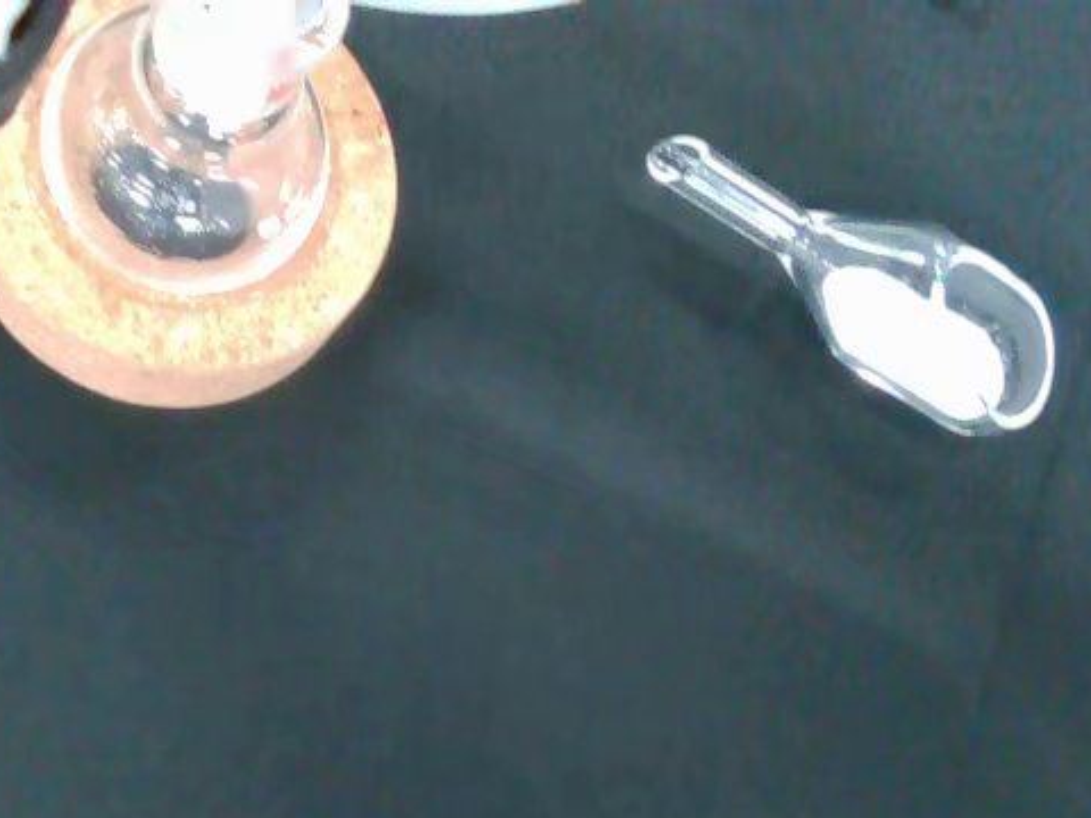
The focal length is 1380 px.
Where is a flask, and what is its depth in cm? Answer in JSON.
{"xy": [180, 196], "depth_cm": 24.0}
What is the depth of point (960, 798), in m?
0.32
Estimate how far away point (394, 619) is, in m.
0.28
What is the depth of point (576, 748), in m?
0.29
